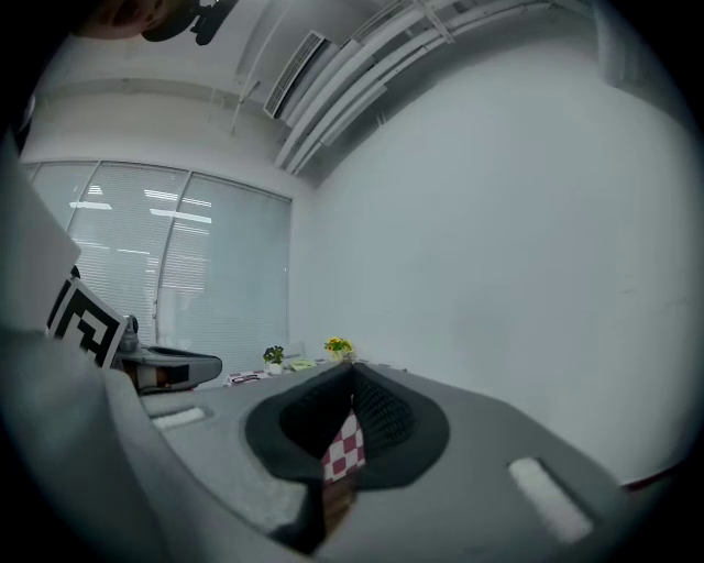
**Question:** For the point at (459,357) and the point at (284,151), whose distance to the camera is larger? Answer in a sentence.
**Answer:** The point at (284,151) is further away.

**Question:** how far away is the point at (220,271) from the camera in this shot
(in centimetres) Tell me briefly.
**Answer:** Roughly 112.6 centimetres.

**Question:** What is the distance between the camera and the point at (425,180) in centimetres? Answer in a sentence.
**Answer:** The depth is 82.1 centimetres.

**Question:** Are the camera and the point at (455,327) less than 200 centimetres apart?
**Answer:** Yes

**Question:** Less than 49 centimetres from the camera: is that where the point at (396,230) is?
**Answer:** No

